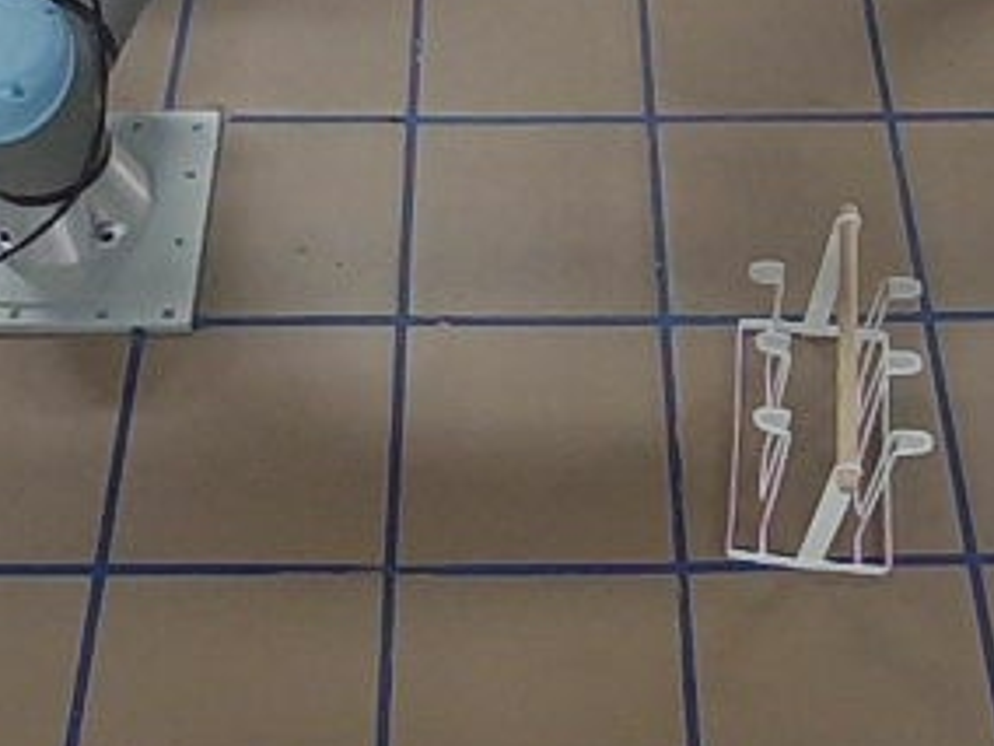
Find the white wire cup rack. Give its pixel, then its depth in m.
(806, 457), 1.105 m
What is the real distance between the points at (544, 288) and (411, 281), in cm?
12.4
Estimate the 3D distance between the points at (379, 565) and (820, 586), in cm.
36.1
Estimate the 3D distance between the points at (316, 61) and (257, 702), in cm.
67.1
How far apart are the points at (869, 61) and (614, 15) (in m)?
0.27
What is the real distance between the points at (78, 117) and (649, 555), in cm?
59.7
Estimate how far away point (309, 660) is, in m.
1.03
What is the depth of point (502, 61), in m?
1.34
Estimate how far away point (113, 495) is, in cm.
109.6
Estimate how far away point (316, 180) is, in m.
1.26
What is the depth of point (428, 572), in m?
1.06
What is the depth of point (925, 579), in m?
1.05
